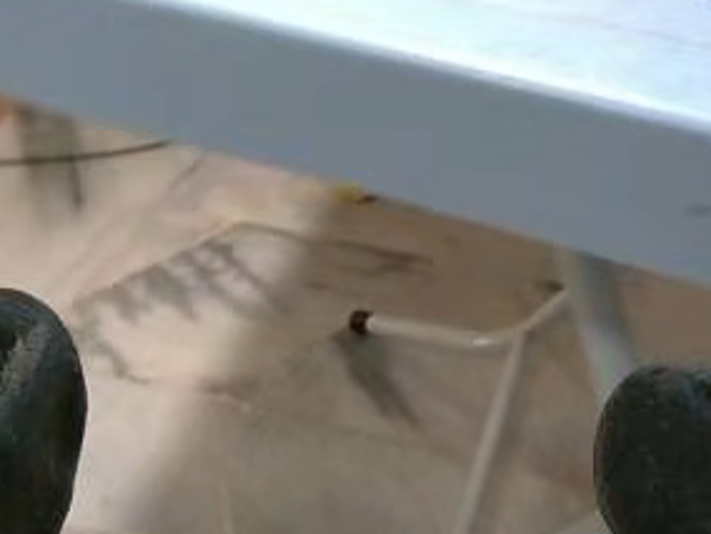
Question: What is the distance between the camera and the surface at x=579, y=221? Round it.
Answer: That's 24 cm.

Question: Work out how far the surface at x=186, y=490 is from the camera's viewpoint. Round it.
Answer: 98 cm or so.

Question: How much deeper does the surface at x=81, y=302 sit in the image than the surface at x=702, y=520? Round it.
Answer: Something like 107 cm.

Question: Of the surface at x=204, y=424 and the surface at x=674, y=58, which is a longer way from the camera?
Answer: The surface at x=204, y=424 is further away.

